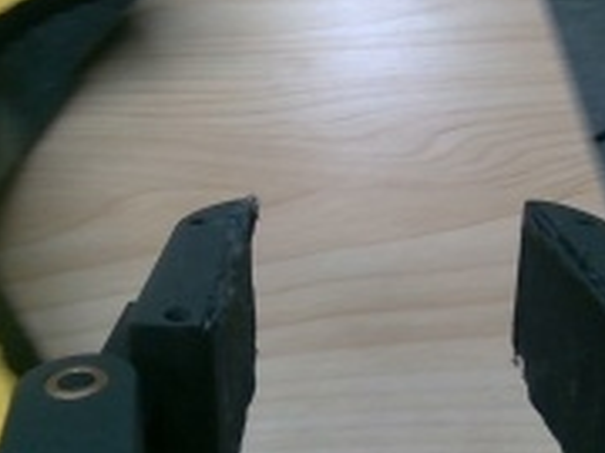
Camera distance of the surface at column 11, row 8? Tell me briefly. It's roughly 25.4 cm from the lens.
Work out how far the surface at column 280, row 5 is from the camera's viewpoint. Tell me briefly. Its depth is about 28.5 cm.
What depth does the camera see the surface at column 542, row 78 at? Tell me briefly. Maybe 24.9 cm.
